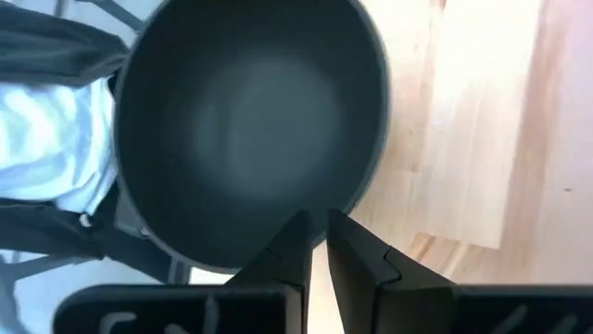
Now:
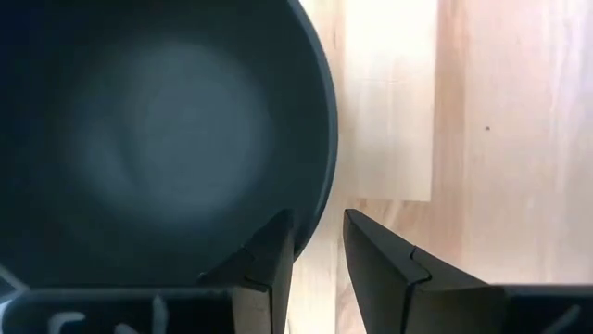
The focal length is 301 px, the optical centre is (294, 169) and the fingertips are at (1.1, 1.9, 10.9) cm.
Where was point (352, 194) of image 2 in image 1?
[421, 230]
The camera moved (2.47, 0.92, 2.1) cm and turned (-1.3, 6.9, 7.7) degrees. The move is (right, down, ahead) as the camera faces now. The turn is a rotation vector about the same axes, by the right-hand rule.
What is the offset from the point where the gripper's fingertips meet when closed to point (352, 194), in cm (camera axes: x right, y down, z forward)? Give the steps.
In image 1: (421, 230)
Lens distortion: small
Corrected for the turn = (421, 230) rotated by (1.3, -6.9, -7.7) degrees = (386, 206)
Disparity in x = 386 - 352 = 34 px
Pixels from centre = 386 - 294 = 92 px
Depth = (focal length * move right - pixels from centre * move ahead) / disparity = (301 * 2.47 - 92 * 2.1) / 34 = (743.47 - 193.2) / 34 = 550.27 / 34 = 16.2 cm
Right of the camera = (x - centre x) * depth / focal length = (352 - 294) * 16.2 / 301 = 3.1 cm
Down from the camera = (y - centre y) * depth / focal length = (194 - 169) * 16.2 / 301 = 1.3 cm
Offset = (right, down, depth) - fingertips = (3.1, 1.3, 16.2) - (1.1, 1.9, 10.9) = (2.0, -0.6, 5.3) cm
Between the fingers? no
